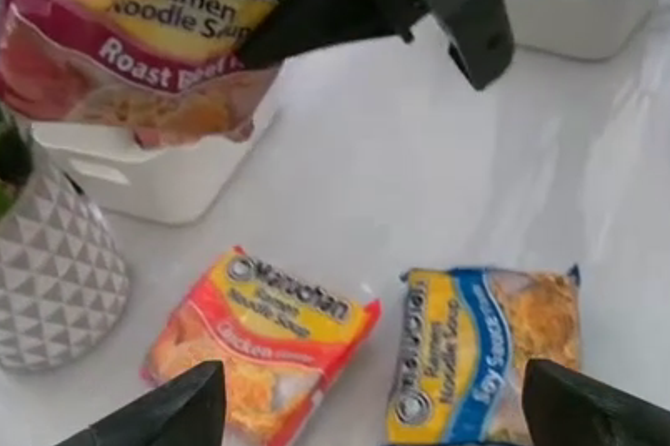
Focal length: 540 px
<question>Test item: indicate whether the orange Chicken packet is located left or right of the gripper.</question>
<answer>left</answer>
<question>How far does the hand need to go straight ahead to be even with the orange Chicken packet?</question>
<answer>approximately 21.6 centimeters</answer>
